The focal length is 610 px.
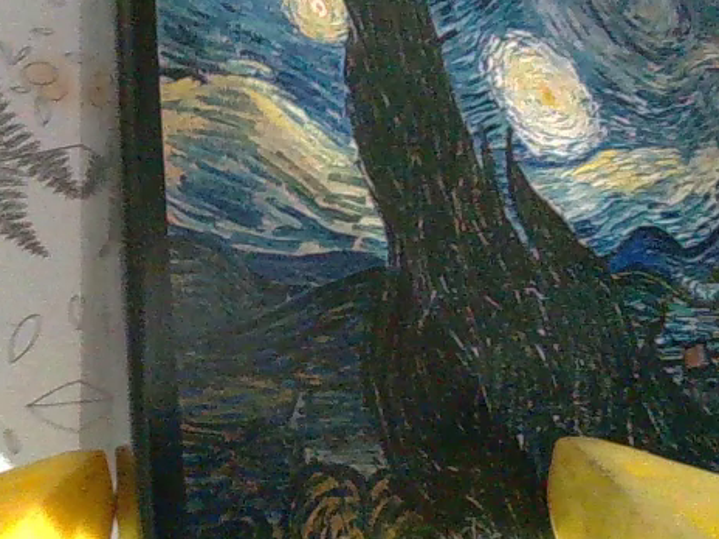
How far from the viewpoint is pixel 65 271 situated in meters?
0.152

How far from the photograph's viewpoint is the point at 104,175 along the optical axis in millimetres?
165

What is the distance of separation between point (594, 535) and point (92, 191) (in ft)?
0.470

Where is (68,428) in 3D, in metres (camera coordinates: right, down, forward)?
(-0.070, 0.038, 0.141)

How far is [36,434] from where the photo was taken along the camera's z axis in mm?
137

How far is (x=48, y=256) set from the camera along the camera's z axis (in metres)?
0.151

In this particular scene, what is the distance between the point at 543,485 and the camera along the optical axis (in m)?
0.110

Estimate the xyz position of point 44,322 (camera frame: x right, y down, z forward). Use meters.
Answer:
(-0.079, 0.013, 0.145)

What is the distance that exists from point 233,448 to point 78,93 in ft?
0.408

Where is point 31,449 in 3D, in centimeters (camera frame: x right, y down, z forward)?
(-7.6, 4.2, 13.6)

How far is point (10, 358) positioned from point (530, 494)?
0.119 m

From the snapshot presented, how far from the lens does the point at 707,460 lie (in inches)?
4.86

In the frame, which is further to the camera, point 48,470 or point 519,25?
point 519,25

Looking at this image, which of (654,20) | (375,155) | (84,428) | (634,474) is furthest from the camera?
(654,20)

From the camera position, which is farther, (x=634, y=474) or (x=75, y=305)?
(x=75, y=305)

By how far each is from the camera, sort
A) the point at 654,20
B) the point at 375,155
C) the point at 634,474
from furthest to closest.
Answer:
the point at 654,20
the point at 375,155
the point at 634,474

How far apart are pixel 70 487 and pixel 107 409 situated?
2.83 inches

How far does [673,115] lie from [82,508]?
0.156 meters

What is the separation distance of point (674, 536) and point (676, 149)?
0.113 meters

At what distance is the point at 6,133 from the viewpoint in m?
0.155

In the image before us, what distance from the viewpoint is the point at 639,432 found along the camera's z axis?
122 mm

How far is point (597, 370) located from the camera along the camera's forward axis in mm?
122
